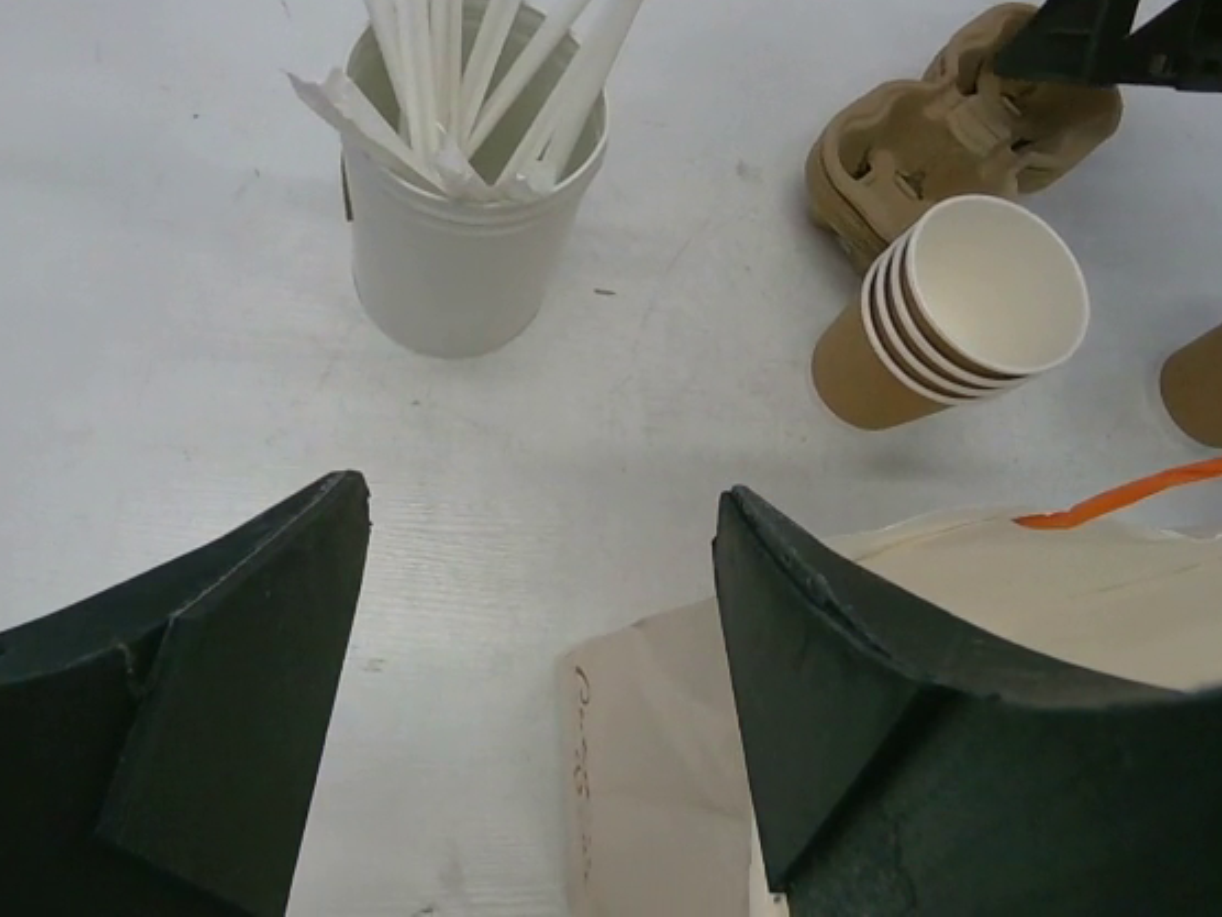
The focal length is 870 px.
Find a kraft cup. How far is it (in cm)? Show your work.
Position in the image: (994, 280)
Edges: (925, 215), (1066, 357)
Span in the image = sqrt((1066 - 925)^2 + (357 - 215)^2) = 200 px
Actual span: about 8.7 cm
Distance = focal length * actual span / span in the image = 870 * 8.7 / 200 = 37.8 cm
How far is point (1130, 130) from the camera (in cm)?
61.0
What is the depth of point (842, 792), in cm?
7.8
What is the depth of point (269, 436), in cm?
42.9
